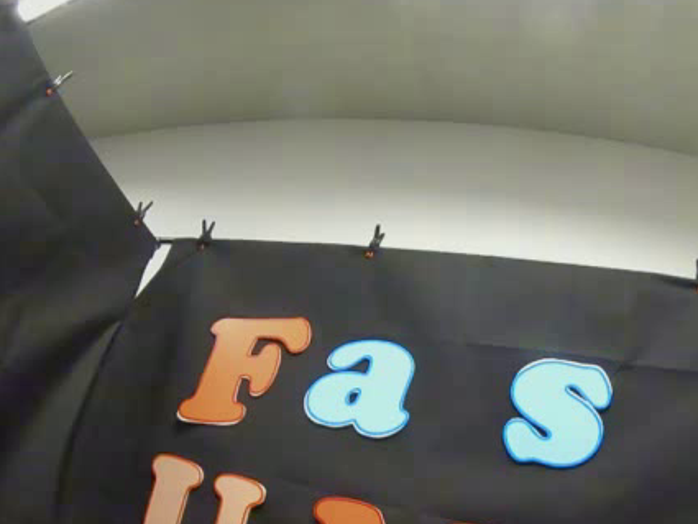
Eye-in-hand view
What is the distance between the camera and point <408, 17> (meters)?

2.494 meters

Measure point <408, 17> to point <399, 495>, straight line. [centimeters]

254.0 centimeters

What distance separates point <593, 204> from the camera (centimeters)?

234.6 centimeters

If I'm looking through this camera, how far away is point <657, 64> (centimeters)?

214.5 centimeters

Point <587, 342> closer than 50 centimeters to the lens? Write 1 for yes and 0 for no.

0

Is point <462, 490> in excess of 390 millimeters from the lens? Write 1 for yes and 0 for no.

1

